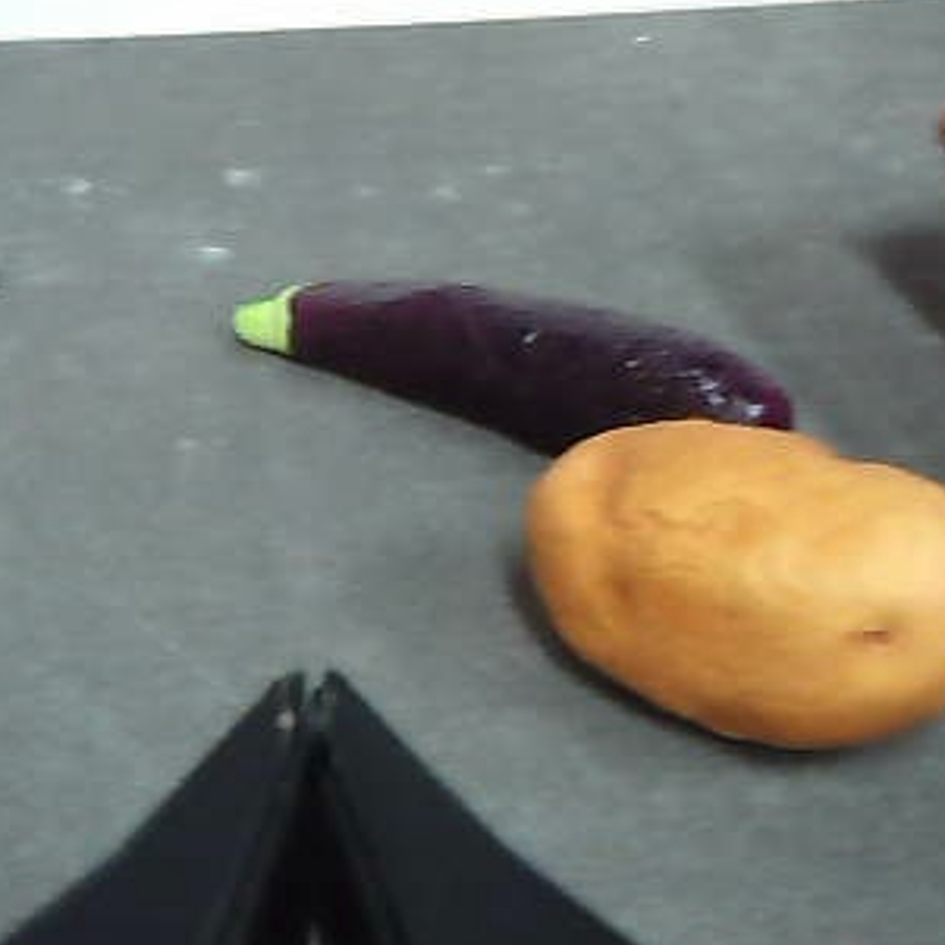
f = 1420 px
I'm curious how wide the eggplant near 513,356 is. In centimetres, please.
It measures about 4.0 cm.
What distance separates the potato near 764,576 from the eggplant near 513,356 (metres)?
~0.130 m
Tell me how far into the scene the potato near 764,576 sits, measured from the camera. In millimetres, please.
The potato near 764,576 sits about 270 mm away.
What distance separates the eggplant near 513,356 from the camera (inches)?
Somewhere near 15.2 in.
